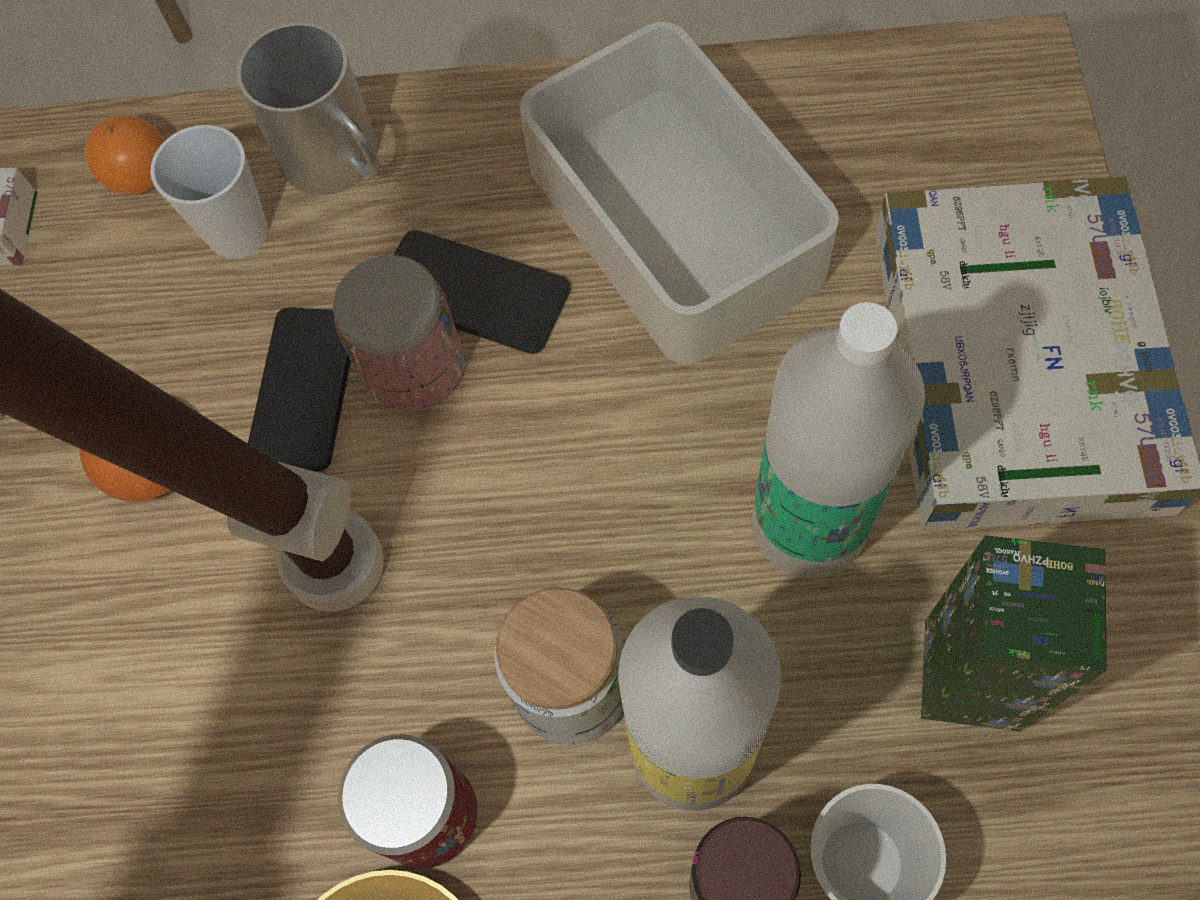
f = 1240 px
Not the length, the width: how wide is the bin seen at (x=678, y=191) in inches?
6.8 in.
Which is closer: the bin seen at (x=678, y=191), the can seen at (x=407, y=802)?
The can.
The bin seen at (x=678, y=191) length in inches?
10.5 in.
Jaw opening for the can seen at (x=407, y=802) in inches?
2.8 in.
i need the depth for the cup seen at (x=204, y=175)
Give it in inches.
41.1 in.
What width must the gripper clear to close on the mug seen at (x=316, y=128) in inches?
3.4 in.
